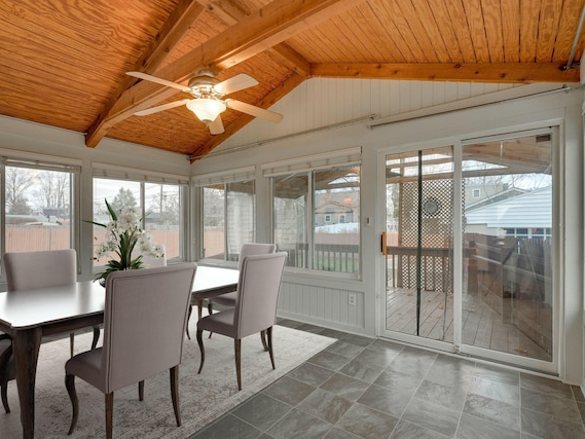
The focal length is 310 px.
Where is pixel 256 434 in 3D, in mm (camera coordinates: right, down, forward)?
(-216, 1277, 1829)

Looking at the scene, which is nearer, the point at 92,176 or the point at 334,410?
the point at 334,410

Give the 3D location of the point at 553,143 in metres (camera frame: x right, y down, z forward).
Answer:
(2.13, -0.62, 2.59)

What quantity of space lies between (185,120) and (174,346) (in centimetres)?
350

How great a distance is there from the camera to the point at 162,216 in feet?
16.9

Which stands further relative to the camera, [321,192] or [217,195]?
[217,195]

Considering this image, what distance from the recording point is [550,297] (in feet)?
8.59

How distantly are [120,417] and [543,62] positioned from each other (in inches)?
157

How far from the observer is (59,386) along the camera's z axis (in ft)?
7.55

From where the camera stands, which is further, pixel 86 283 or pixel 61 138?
pixel 61 138

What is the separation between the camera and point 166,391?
228cm

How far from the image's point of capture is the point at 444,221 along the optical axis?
122 inches

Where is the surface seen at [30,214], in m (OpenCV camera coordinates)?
(-3.24, -0.06, 3.71)

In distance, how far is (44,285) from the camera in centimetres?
258

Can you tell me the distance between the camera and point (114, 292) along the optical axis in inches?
59.0

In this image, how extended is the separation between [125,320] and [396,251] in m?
2.67

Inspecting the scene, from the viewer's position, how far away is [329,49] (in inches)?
128

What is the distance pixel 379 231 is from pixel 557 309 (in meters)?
1.57

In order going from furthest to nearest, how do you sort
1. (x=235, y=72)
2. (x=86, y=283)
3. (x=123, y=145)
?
(x=123, y=145) → (x=235, y=72) → (x=86, y=283)

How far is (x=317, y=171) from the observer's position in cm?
398

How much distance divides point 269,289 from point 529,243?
2267 mm

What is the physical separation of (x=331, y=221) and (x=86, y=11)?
10.2 feet

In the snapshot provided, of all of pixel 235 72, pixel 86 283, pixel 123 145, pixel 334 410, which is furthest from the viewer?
pixel 123 145
